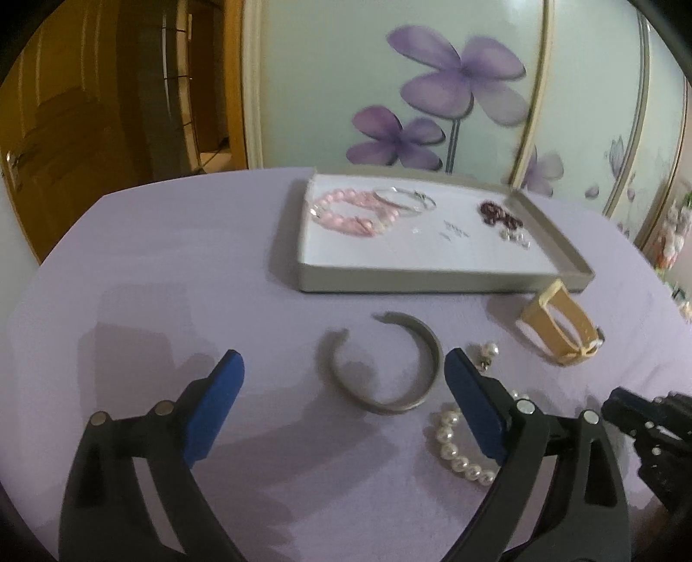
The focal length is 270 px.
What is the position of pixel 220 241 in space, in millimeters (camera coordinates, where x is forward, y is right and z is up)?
(226, -116, 38)

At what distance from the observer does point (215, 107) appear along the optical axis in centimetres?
241.0

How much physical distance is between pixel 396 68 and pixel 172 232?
626 millimetres

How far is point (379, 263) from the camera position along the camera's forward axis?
213mm

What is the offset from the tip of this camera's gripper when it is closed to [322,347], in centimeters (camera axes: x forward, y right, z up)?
(2.7, -1.3, -0.4)

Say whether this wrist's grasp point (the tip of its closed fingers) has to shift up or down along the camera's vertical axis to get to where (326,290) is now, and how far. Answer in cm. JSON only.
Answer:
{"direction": "up", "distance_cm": 2.9}

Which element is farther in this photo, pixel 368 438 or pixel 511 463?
pixel 368 438

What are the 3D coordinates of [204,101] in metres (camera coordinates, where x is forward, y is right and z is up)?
(2.107, -1.541, 1.986)

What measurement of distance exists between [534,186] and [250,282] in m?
1.051

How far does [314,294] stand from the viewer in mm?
187

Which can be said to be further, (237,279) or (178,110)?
(178,110)

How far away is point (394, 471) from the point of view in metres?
0.106

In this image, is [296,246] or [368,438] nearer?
[368,438]

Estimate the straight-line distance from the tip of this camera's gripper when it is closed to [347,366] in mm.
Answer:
23

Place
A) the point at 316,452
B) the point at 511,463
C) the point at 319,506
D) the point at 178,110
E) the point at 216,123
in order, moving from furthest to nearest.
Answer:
the point at 216,123 → the point at 178,110 → the point at 316,452 → the point at 319,506 → the point at 511,463

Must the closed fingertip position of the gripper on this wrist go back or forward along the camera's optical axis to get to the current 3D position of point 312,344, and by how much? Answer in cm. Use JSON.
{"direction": "forward", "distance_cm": 2.7}

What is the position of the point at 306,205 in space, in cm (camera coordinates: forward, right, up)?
(22.7, -3.4, 6.8)

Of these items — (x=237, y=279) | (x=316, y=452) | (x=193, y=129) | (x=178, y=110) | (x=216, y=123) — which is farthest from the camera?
(x=216, y=123)

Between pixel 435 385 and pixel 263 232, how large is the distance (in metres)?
0.194

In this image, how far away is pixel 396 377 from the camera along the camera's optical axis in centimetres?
14.4

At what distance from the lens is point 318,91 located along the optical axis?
1.742ft

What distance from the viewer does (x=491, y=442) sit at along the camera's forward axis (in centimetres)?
6.4

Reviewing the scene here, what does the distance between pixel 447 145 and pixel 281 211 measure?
2.021 ft

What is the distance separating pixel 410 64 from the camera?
483 millimetres

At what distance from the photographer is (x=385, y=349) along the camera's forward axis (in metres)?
0.158

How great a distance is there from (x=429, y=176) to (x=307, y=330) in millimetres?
261

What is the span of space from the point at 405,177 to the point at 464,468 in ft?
1.028
